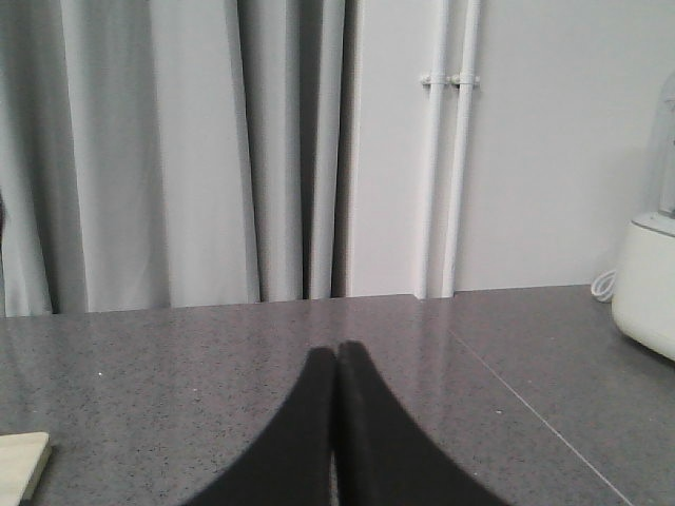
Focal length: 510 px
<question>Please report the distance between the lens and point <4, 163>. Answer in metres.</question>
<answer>0.691</answer>
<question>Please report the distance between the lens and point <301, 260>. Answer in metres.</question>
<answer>0.841</answer>
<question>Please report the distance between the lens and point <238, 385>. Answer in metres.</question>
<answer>0.585</answer>
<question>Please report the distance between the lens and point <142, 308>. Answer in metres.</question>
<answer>0.797</answer>
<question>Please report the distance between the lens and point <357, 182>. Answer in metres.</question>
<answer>0.820</answer>
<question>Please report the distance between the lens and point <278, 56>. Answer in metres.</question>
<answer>0.731</answer>
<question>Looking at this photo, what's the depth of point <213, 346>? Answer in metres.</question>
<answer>0.676</answer>
